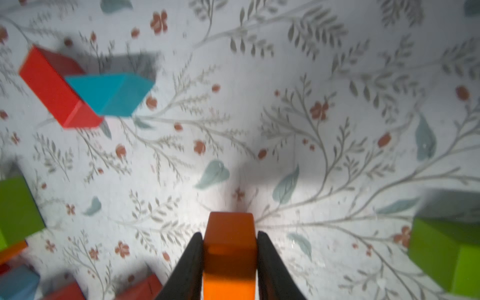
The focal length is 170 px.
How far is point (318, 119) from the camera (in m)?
0.124
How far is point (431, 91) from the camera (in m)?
0.110
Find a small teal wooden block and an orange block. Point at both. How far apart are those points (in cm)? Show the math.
Small teal wooden block: at (114, 94), depth ≈ 12.2 cm
Orange block: at (230, 240), depth ≈ 8.1 cm
Offset in the image plane ≈ 11.5 cm
Depth offset = 12.2 − 8.1 = 4.1 cm
Distance = √(offset in the image plane² + depth offset²) = √(11.5² + 4.1²) = 12.2 cm
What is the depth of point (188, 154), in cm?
14.6
